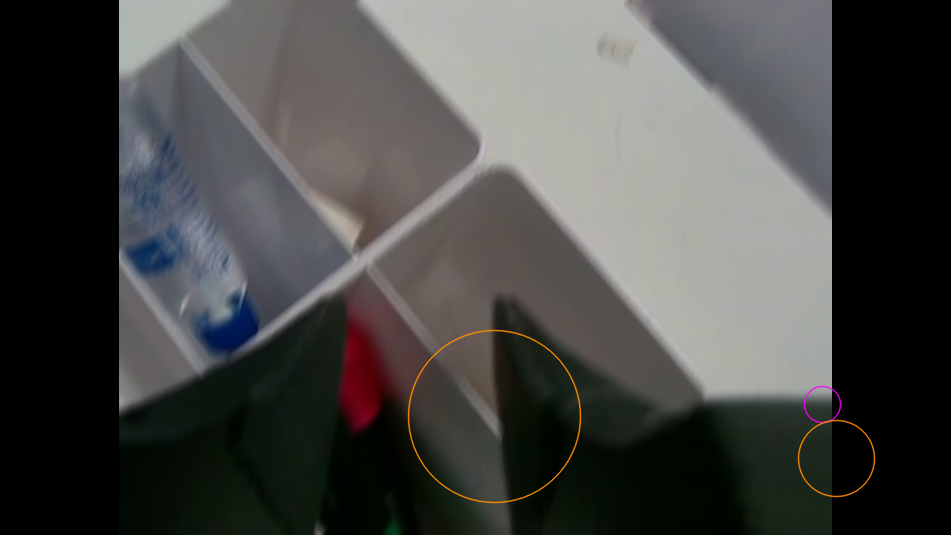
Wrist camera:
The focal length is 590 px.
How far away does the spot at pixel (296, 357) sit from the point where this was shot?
approximately 9.6 cm

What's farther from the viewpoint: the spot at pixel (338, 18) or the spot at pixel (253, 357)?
the spot at pixel (338, 18)

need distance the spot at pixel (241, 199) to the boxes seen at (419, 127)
approximately 6.8 cm

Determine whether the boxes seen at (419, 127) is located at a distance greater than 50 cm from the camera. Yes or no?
no

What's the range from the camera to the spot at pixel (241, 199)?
approximately 20.2 cm

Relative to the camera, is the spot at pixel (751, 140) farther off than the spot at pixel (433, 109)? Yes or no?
yes

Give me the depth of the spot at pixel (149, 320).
approximately 19.3 cm

